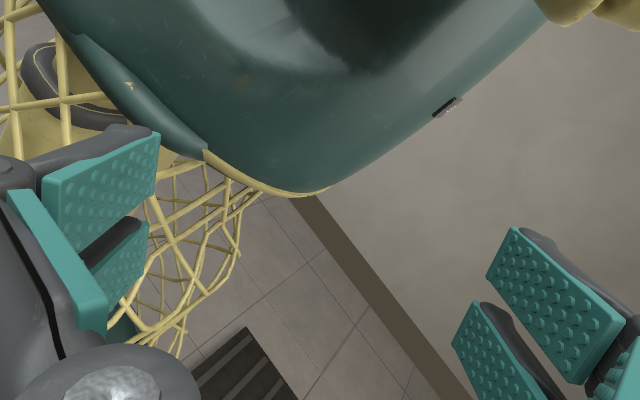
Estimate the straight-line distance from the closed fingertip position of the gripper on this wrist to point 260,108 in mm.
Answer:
238

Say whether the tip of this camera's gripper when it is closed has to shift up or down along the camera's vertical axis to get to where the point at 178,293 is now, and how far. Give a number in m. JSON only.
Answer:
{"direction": "down", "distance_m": 0.358}

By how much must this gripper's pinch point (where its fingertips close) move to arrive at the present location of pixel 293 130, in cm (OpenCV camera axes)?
(-2.5, -8.0, 22.4)

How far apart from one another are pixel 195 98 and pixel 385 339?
2.233 metres

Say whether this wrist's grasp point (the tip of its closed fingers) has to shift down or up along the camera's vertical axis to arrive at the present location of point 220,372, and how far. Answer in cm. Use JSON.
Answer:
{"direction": "down", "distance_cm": 62.6}

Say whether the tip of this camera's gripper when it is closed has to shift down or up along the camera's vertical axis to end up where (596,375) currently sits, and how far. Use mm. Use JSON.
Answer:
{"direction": "down", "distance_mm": 24}

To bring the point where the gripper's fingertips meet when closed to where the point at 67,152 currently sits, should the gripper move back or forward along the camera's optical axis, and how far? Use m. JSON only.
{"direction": "back", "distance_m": 0.047}

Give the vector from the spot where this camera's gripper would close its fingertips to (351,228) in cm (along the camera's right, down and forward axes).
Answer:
(22.1, 18.4, 257.5)

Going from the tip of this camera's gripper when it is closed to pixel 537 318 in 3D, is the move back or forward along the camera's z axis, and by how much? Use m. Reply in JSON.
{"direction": "back", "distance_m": 0.024}

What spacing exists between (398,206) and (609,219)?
3.701ft

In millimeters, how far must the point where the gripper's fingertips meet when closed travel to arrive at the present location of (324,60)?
234

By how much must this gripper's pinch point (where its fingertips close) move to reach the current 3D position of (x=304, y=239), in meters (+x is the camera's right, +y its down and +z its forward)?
(-0.096, 0.226, 2.224)

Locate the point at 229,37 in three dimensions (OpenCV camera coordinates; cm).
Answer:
(-7.4, -13.3, 31.4)

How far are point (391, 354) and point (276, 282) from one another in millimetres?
865

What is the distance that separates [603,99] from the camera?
6.311 feet

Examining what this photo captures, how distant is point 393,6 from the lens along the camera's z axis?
0.968ft

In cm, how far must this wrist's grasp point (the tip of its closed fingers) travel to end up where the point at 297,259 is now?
209.0

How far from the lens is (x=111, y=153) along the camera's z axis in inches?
3.52

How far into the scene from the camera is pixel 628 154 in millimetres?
1929

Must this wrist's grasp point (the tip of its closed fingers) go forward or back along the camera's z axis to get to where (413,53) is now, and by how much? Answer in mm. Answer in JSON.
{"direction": "forward", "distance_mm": 177}
